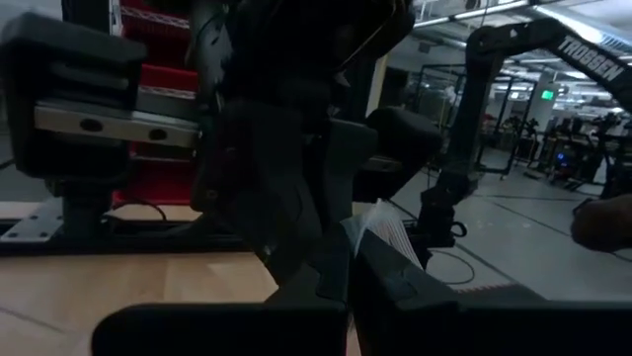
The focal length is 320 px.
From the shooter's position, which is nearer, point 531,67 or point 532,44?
point 532,44

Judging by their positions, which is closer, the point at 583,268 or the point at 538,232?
the point at 583,268

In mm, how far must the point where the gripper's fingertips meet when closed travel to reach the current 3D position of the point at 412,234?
546

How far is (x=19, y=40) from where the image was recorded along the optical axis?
0.269ft

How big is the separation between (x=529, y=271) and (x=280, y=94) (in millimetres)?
2854

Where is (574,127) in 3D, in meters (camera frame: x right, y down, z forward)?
(3.719, -0.778, 4.595)

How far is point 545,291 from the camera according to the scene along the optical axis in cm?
211.1

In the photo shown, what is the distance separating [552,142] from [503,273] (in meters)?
3.61

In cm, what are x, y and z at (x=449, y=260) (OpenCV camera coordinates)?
(97.5, 59.0, 235.9)

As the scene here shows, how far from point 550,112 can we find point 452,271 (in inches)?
160.08

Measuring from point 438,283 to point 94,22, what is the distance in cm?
46.8

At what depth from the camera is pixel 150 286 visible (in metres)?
0.39

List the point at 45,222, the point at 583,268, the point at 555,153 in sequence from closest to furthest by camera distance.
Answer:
the point at 45,222, the point at 583,268, the point at 555,153

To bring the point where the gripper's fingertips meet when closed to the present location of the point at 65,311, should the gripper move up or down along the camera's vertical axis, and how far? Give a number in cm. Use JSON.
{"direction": "down", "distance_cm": 11.6}

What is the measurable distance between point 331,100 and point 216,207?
7.0 cm

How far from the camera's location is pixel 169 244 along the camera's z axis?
460 millimetres

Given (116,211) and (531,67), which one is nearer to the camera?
(116,211)

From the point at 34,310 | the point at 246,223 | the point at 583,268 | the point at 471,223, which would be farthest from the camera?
the point at 471,223

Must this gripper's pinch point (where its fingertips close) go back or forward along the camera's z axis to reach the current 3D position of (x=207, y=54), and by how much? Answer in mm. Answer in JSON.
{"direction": "forward", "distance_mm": 34}

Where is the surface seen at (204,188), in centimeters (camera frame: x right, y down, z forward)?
(-4.3, 0.3, 12.1)

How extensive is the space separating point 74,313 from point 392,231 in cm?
37.1

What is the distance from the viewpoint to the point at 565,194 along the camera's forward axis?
16.527 feet

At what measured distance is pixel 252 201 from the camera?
113 millimetres

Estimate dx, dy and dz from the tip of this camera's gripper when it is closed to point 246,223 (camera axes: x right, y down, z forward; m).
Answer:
(-0.036, -0.004, 0.005)

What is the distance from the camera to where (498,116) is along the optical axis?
17.020 feet

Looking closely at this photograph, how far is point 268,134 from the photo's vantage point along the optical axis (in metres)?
0.12

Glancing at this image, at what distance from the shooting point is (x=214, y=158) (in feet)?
0.37
